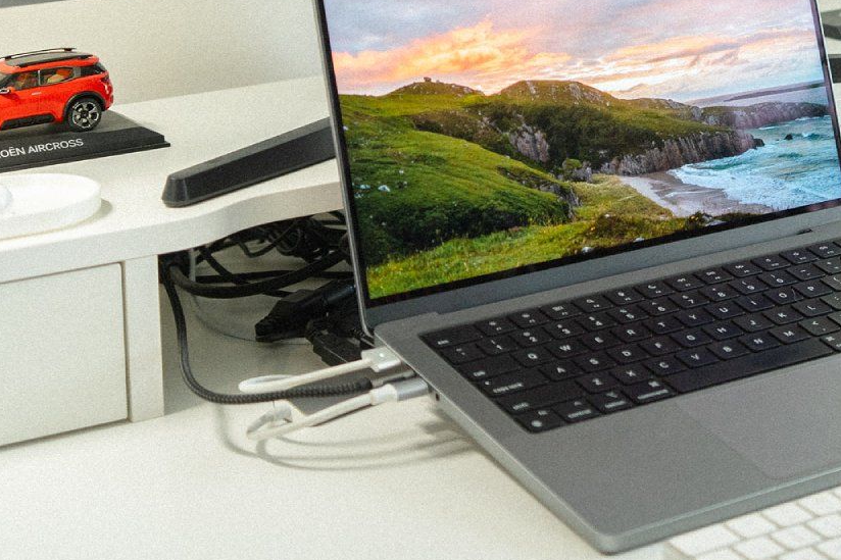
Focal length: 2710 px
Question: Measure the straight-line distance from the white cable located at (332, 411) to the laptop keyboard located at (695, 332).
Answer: around 0.6 feet

